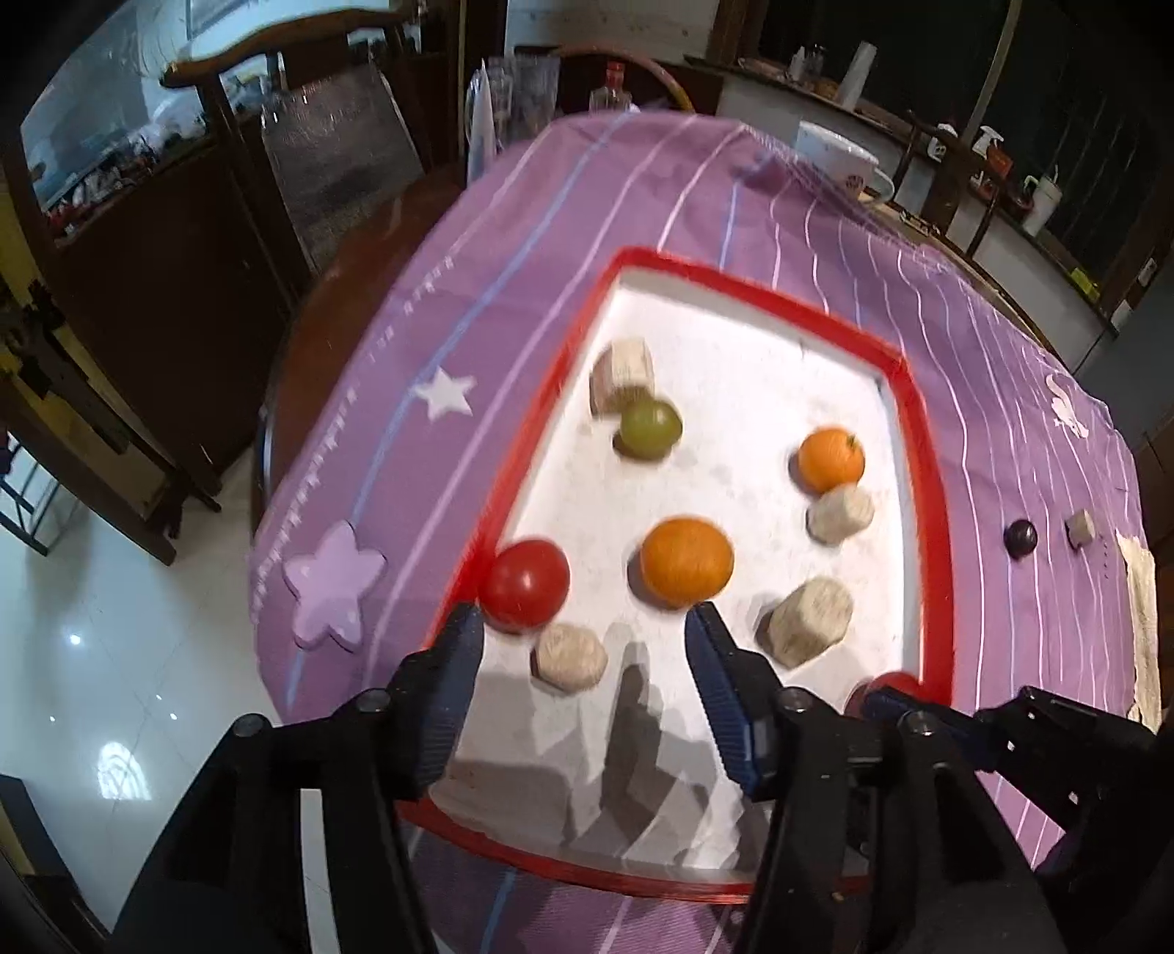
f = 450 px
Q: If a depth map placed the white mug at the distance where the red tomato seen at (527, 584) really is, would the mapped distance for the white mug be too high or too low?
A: too low
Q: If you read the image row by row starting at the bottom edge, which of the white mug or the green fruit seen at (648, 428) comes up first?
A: the green fruit
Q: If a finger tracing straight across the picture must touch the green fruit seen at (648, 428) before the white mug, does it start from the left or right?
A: left
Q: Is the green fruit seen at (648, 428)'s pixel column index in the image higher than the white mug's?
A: no
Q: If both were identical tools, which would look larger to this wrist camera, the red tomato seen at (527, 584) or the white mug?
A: the red tomato
